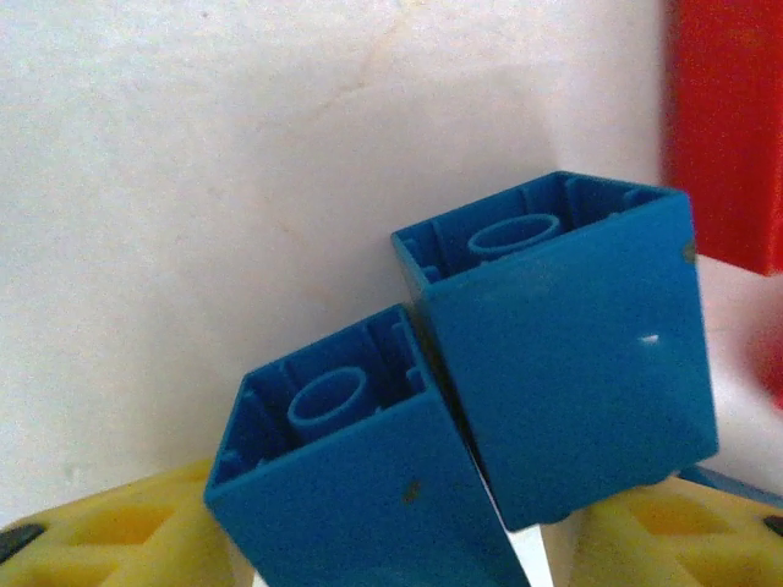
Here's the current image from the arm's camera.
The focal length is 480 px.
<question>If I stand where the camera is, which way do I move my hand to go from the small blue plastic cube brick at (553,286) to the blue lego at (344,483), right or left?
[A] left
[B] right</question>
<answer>A</answer>
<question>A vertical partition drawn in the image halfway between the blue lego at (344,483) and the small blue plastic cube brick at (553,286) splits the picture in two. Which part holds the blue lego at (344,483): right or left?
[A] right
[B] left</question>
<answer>B</answer>
